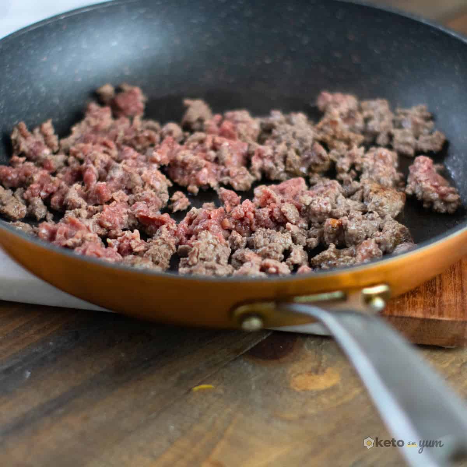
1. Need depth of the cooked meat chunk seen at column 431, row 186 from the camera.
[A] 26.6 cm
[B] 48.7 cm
B
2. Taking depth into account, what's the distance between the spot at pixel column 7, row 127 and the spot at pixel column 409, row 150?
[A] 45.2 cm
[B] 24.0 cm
B
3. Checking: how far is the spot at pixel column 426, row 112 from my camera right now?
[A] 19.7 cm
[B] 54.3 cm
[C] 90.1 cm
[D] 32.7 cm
B
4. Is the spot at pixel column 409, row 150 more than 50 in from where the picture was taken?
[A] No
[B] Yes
A
